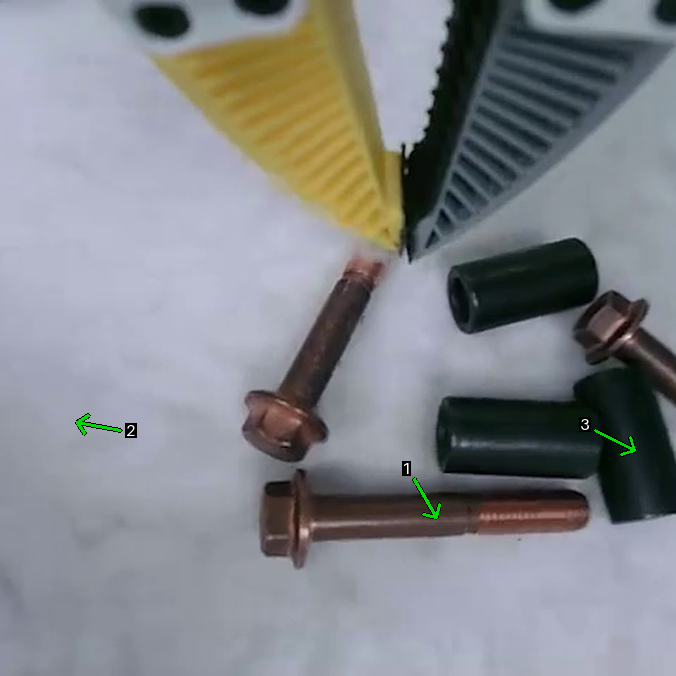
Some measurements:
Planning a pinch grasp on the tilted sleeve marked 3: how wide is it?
1.5 cm

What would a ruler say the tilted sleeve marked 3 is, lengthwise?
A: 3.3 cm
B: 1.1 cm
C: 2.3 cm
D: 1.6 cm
A

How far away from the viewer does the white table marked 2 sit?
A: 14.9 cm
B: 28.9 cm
A

